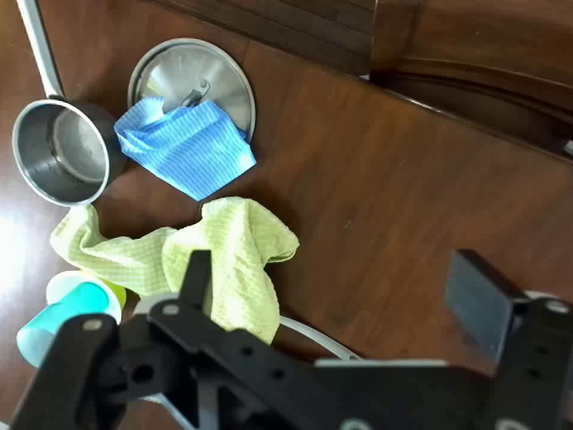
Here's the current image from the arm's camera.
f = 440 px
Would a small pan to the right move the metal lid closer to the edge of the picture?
yes

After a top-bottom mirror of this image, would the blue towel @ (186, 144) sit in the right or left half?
left

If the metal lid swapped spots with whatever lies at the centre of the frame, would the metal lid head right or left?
right

